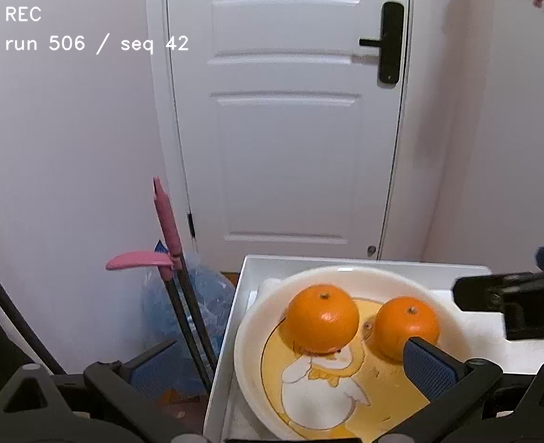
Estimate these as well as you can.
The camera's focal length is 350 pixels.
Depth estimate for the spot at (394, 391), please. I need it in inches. 9.5 inches
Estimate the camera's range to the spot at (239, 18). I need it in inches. 37.3 inches
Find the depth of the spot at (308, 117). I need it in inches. 43.3 inches
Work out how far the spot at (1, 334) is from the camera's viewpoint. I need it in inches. 14.1 inches
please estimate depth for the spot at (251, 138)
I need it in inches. 45.6 inches
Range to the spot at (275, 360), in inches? 10.6 inches
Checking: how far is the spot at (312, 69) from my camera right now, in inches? 39.9 inches
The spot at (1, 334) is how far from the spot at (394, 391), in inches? 19.1 inches
